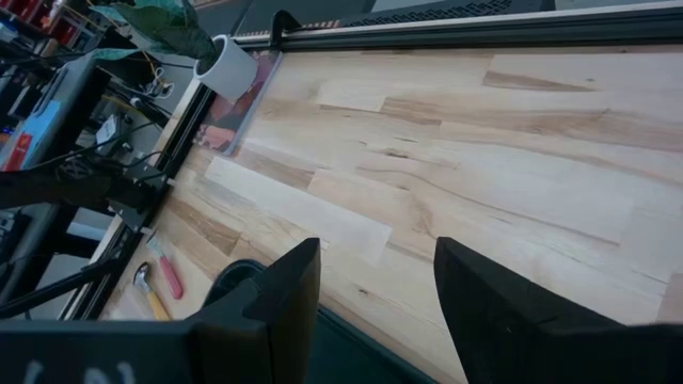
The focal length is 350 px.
What depth would a depth sensor at the camera report for pixel x=207, y=131?
(1) 45.6cm
(2) 68.7cm
(3) 103.6cm
2
Work out how far pixel x=498, y=143 is from pixel x=207, y=131.
(1) 36.1cm
(2) 55.6cm
(3) 23.4cm
(4) 85.6cm
2
From the camera's point of view, which is nearer: pixel x=442, y=81 or pixel x=83, y=112?
(1) pixel x=442, y=81
(2) pixel x=83, y=112
1
60cm — is pixel x=498, y=143 closer than that to the camera?
(1) No
(2) Yes
2
depth from camera for pixel x=28, y=83
(1) 120.5cm
(2) 191.5cm
1
What's the distance to pixel x=492, y=137 from the camera position?
(1) 34.3cm
(2) 17.5cm
1
Is it more than 10cm from the camera to pixel x=619, y=273?
(1) No
(2) Yes
2
How far is pixel x=492, y=137 from pixel x=619, y=273?
(1) 44.3cm
(2) 15.8cm
(3) 26.5cm
(4) 9.5cm
2
